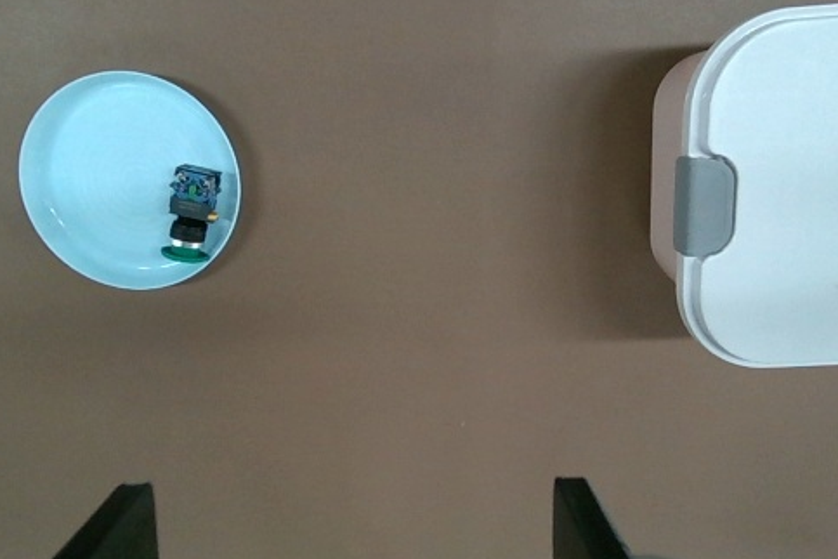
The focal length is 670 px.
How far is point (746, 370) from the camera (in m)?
0.620
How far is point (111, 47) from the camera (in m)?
0.549
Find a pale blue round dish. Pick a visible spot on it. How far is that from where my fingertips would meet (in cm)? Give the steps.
Where the fingertips would meet: at (358, 490), depth: about 16.4 cm
Pale blue round dish: at (104, 146), depth: about 56.8 cm
Ahead = object depth - fingertip depth = 56.8 - 16.4 = 40.4 cm
Right of the fingertips: about -24.1 cm
Down from the fingertips: about -13.8 cm
Total distance = sqrt(ahead^2 + right^2 + down^2) = sqrt(40.4^2 + (-24.1)^2 + (-13.8)^2) = 49.0 cm
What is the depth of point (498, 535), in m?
0.661
